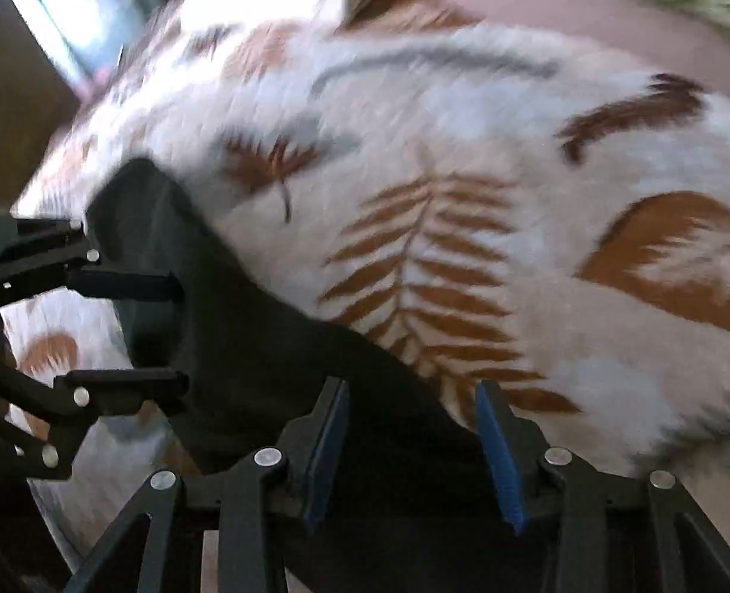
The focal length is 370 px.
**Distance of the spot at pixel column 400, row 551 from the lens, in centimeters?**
That's 13.6 cm.

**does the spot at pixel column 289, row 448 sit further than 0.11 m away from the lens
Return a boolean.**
False

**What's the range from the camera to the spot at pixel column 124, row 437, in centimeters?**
Approximately 19.5 cm.

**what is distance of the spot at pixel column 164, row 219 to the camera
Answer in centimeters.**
Approximately 22.1 cm.

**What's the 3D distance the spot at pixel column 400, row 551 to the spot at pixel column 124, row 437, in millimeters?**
Straight line: 189 mm.

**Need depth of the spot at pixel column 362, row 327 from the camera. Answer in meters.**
Looks like 0.193 m.

